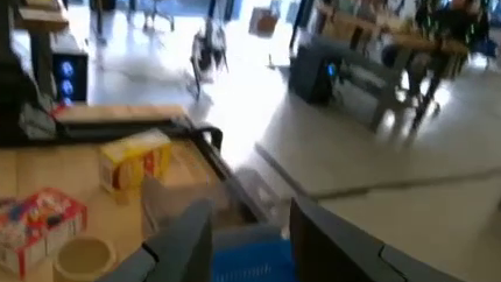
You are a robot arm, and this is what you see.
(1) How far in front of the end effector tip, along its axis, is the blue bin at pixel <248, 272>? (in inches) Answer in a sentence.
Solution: The gripper's remaining advance to be level with the blue bin at pixel <248, 272> is 13.2 inches.
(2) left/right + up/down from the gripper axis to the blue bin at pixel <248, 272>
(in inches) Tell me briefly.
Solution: Move the gripper 1.0 inches right and 11.0 inches down.
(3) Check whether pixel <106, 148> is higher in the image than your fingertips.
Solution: Yes.
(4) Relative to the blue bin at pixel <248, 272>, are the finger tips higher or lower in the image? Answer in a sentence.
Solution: The finger tips are higher in the image.
